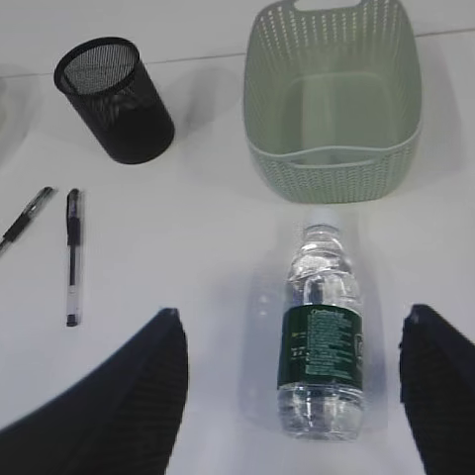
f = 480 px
[request] On which side, left or right, of the fingers is the grey-green basket near (x=332, y=99)?
[reply] right
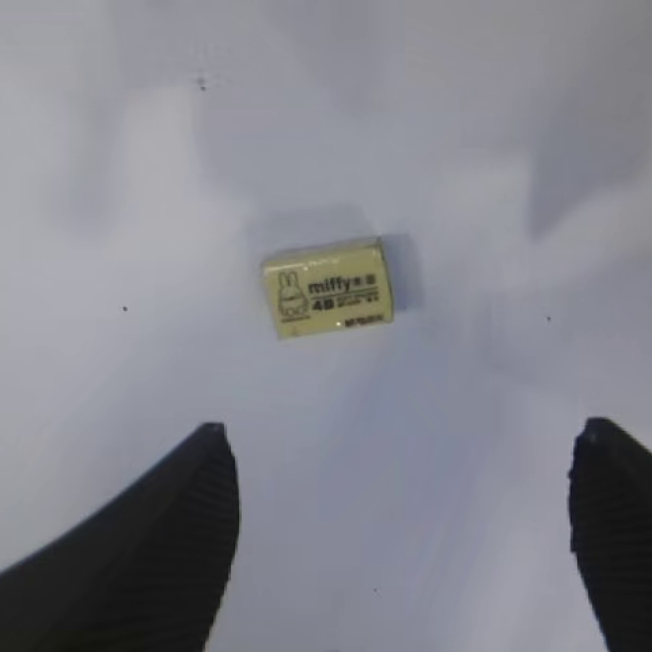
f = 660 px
[request] On which side, left or right, of the fingers is the eraser?
[reply] left
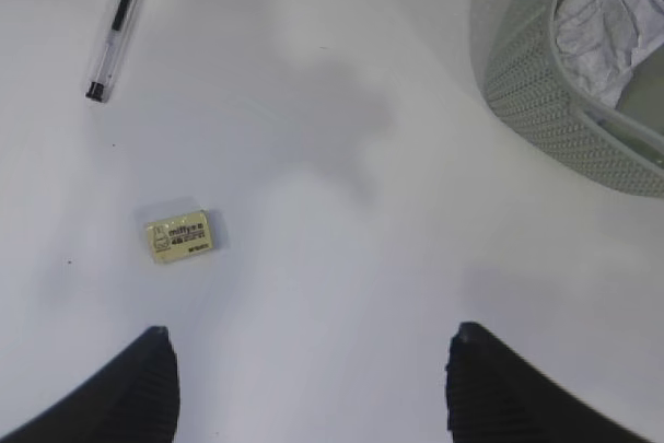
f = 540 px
[request] On which side, left or right, of the fingers is the eraser?
[reply] left
